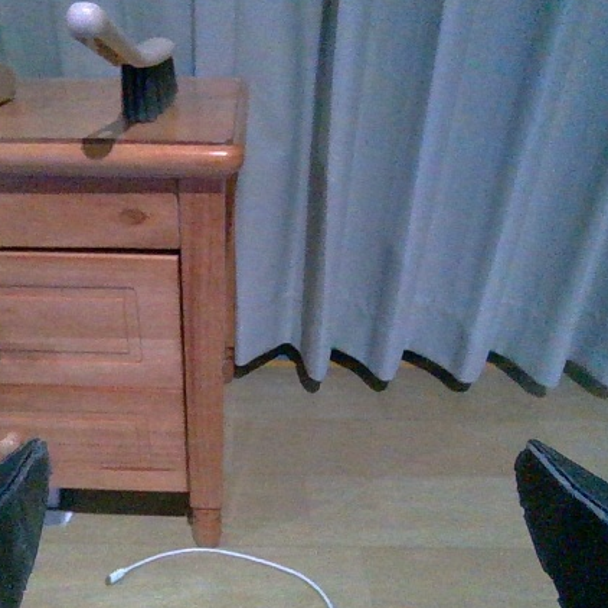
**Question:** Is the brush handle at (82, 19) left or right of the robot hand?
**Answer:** Left for the brush handle at (82, 19).

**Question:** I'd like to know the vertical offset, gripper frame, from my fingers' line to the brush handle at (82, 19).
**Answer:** I'd say 0.059 m up.

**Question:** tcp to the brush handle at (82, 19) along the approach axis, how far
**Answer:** Estimated 0.423 m.

